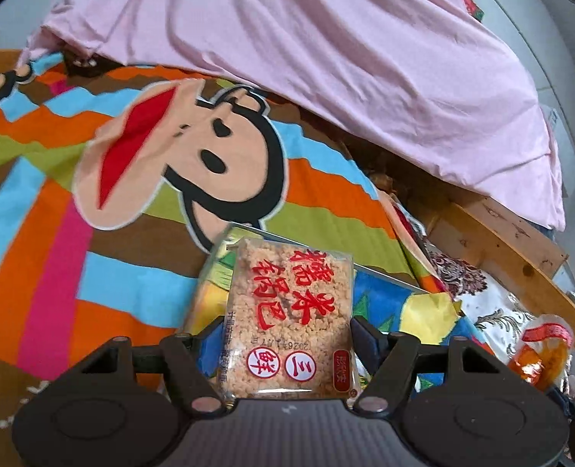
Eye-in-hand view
Query: What's the depth of the spot at 432,288 in this frame? A rough figure will do.
Result: 42 centimetres
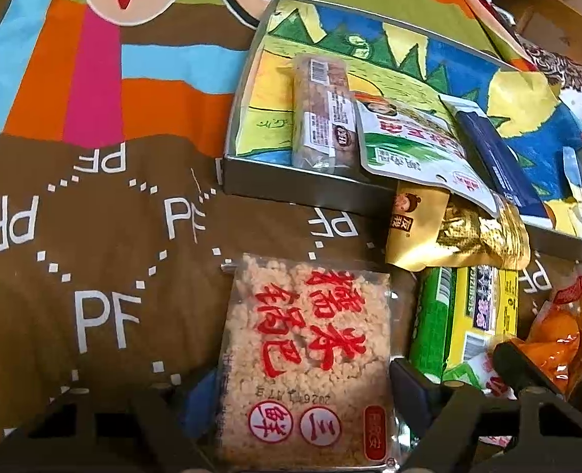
Query: What's the depth of the spot at 512,383 in this frame? A rough figure will do.
Result: 17 centimetres
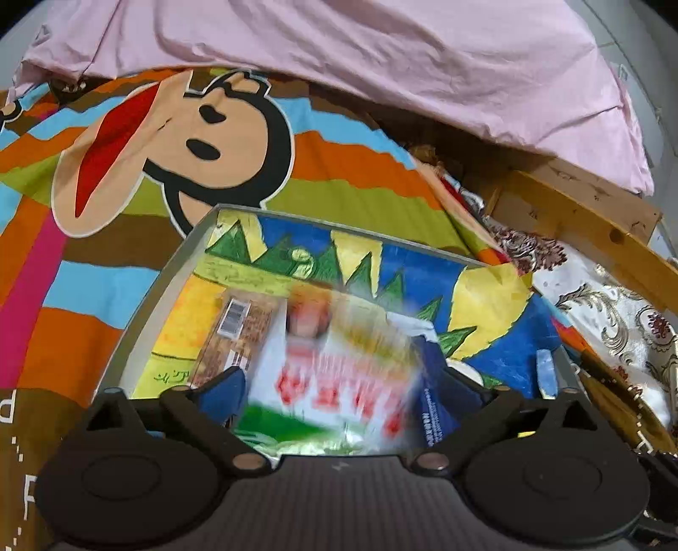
Query: What's the depth of the spot at 554,275 in this frame? A rough figure will do.
Result: 38 centimetres
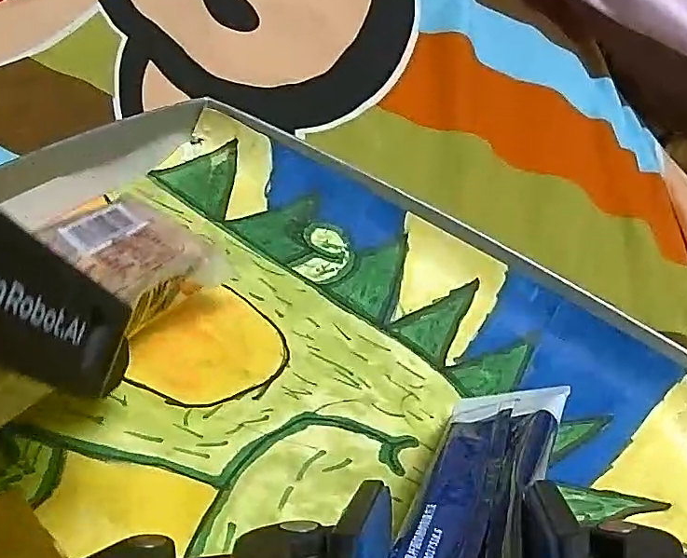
Query: What's the depth of the spot at 669,393 in this frame? A rough figure will do.
Result: 30 centimetres
